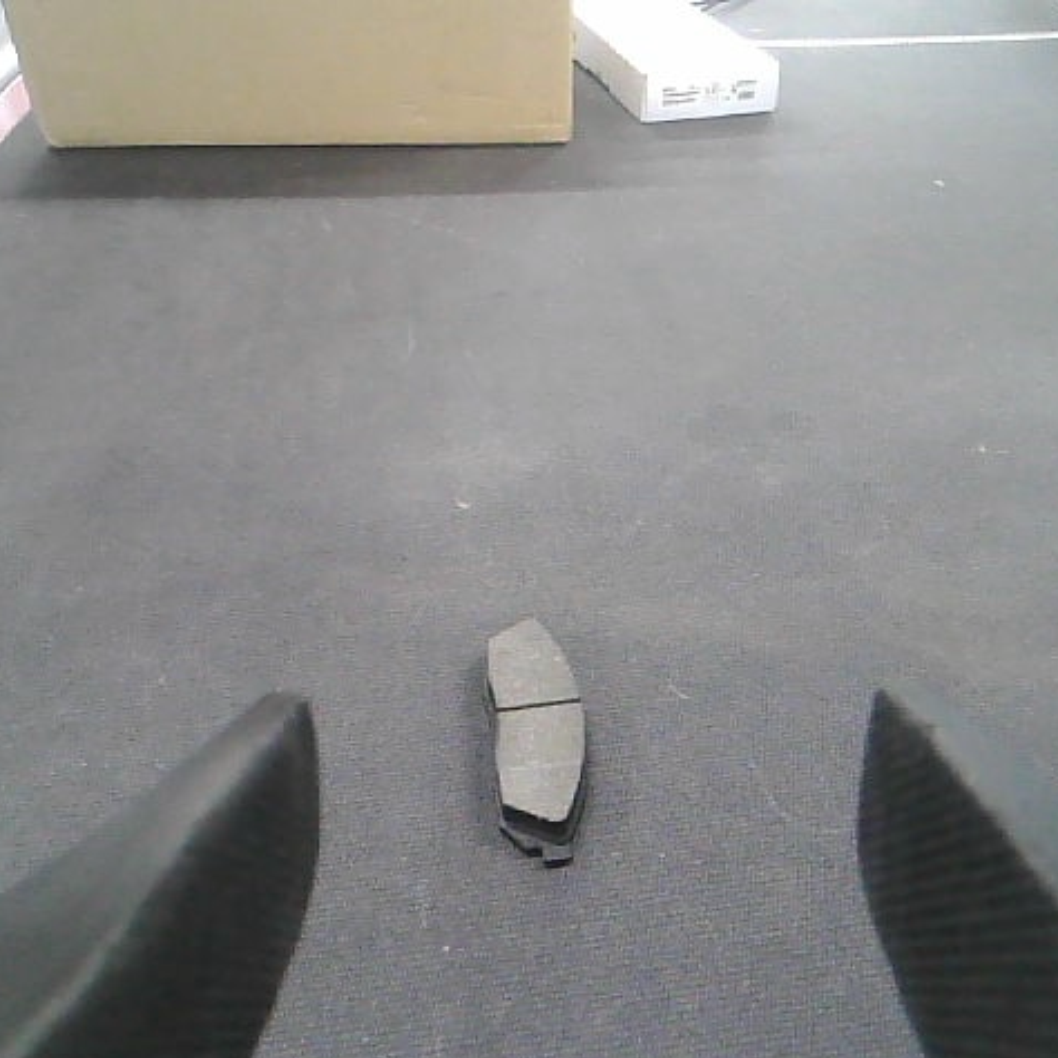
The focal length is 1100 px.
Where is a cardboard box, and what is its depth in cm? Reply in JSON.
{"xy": [123, 72], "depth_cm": 90.9}
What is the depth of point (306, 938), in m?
0.35
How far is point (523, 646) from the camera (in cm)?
43.8
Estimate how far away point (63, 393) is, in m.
0.62
